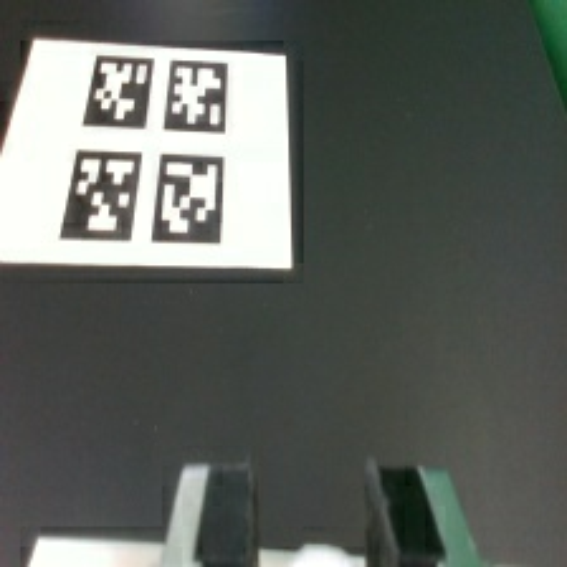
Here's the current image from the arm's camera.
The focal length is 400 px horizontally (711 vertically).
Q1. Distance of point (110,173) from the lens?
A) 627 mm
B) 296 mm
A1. B

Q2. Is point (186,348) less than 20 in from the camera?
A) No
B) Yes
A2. B

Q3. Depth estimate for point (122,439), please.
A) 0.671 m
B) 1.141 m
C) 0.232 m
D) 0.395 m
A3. C

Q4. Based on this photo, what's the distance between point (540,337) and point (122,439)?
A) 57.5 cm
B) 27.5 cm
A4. B

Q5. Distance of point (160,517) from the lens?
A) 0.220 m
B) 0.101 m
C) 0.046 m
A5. A

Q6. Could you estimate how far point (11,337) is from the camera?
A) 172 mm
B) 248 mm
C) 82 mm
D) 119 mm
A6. B

